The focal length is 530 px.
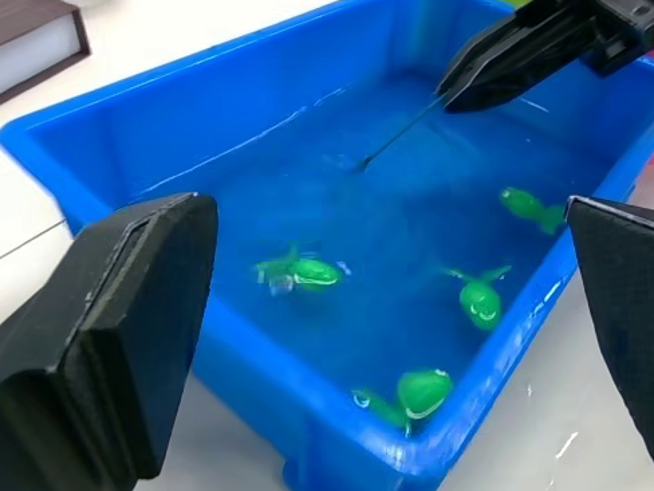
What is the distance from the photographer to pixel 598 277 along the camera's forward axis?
84mm

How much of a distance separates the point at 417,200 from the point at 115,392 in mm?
216

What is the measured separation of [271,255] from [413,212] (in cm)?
7.4

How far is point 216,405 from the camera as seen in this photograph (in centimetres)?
19.0

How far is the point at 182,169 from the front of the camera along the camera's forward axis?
26.1 centimetres

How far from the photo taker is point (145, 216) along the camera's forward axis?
0.247ft

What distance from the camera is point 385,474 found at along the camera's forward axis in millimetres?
123

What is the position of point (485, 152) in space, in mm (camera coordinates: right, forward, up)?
(91, 294, 53)

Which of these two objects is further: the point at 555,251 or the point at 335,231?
the point at 335,231

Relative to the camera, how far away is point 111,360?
2.37 inches

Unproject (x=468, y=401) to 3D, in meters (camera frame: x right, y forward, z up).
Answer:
(0.035, 0.127, -0.038)

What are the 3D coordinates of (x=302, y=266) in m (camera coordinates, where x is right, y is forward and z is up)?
(-0.010, 0.227, -0.009)

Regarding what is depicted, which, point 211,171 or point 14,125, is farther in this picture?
point 211,171

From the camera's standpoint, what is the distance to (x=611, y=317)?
0.262ft

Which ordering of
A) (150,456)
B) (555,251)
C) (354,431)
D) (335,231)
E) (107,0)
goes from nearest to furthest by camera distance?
(150,456) → (354,431) → (555,251) → (335,231) → (107,0)

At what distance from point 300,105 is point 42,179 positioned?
0.534 feet

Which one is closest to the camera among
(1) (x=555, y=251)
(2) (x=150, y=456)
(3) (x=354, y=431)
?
(2) (x=150, y=456)

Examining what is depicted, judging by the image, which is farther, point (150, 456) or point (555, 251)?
point (555, 251)

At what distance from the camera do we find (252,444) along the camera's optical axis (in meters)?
0.183

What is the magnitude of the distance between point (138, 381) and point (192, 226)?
0.091ft

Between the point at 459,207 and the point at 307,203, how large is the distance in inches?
2.98

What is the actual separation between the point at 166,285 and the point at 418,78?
1.055 ft

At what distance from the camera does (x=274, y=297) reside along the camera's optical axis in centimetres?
21.7
